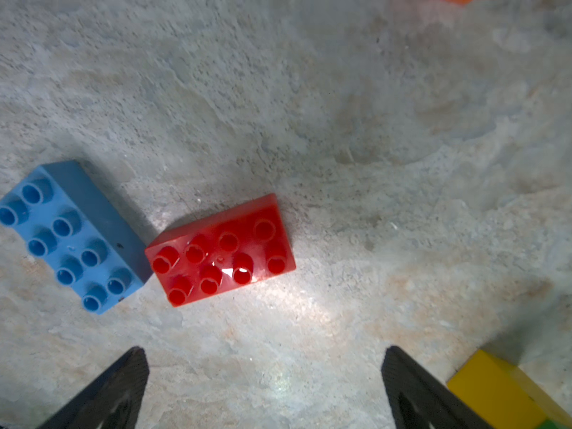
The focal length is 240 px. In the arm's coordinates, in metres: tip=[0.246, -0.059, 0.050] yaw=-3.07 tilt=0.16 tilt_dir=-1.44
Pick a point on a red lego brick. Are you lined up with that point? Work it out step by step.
Red lego brick: pixel (228, 251)
Spot straight below the gripper: (264, 286)
Gap right in the picture ≈ -0.016 m
Gap up in the picture ≈ 0.032 m
Picture right, in the arm's axes = (cos(yaw), sin(yaw)) = (cos(-3.07), sin(-3.07)) = (-0.997, -0.072)
Picture up, in the arm's axes = (-sin(yaw), cos(yaw)) = (0.072, -0.997)
Move = gap right · picture right + gap up · picture up = -0.016 · (-0.997, -0.072) + 0.032 · (0.072, -0.997) = (0.018, -0.031) m
Target = tip + move = (0.246, -0.059) + (0.018, -0.031) = (0.264, -0.090) m
Length of the move = √(0.018² + (-0.031)²) = 0.036 m
Lined up (within 0.02 m)? 0.036 ≥ 0.02, so no
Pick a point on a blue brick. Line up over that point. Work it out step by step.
Blue brick: pixel (59, 212)
Spot straight below the gripper: (264, 286)
Gap right in the picture ≈ -0.092 m
Gap up in the picture ≈ 0.048 m
Picture right, in the arm's axes = (cos(yaw), sin(yaw)) = (cos(-3.07), sin(-3.07)) = (-0.997, -0.072)
Picture up, in the arm's axes = (-sin(yaw), cos(yaw)) = (0.072, -0.997)
Move = gap right · picture right + gap up · picture up = -0.092 · (-0.997, -0.072) + 0.048 · (0.072, -0.997) = (0.095, -0.041) m
Target = tip + move = (0.246, -0.059) + (0.095, -0.041) = (0.341, -0.100) m
Length of the move = √(0.095² + (-0.041)²) = 0.103 m
Already lined up (within 0.02 m)? 0.103 ≥ 0.02, so no
